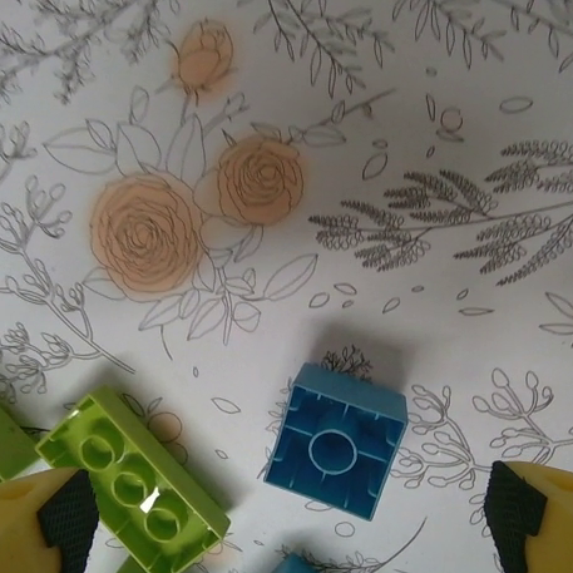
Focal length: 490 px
Q: If a caption for this image read 'the long lime green studded brick at (149, 482) is on the right, the small square blue plastic brick at (335, 439) is on the left', would the caption contain an error?
A: Yes
Q: Swiping the long lime green studded brick at (149, 482) away from the gripper: right or left, from the camera's view?
A: Left
